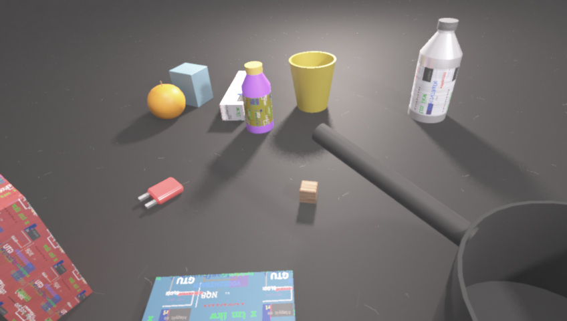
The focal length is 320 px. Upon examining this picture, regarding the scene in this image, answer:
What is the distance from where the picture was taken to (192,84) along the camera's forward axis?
2.235 ft

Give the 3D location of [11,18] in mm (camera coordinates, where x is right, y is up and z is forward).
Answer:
(-1368, 715, 1622)

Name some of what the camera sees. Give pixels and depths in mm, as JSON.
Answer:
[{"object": "bottle", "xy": [257, 99], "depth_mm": 570}, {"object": "charger", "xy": [162, 192], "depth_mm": 470}, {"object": "cup", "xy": [312, 79], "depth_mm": 614}, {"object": "box", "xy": [192, 83], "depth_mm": 678}]

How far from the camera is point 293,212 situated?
0.442 m

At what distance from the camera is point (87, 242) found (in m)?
0.418

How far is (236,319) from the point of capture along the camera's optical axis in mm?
312

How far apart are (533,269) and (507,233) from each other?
2.60 inches

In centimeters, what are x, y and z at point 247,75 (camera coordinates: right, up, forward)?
(-6.4, 14.8, 56.3)

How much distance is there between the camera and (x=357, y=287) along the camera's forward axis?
347 millimetres

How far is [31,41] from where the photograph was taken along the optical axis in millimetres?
1246

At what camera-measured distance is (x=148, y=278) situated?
370mm

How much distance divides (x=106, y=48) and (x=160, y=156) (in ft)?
2.532

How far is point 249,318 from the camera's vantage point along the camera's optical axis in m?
0.312

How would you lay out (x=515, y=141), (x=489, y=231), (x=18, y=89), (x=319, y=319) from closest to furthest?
(x=489, y=231) → (x=319, y=319) → (x=515, y=141) → (x=18, y=89)

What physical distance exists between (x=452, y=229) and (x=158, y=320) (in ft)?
0.934

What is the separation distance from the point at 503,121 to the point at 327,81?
33.4cm

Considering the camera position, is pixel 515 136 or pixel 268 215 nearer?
pixel 268 215

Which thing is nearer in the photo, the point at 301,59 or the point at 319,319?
the point at 319,319
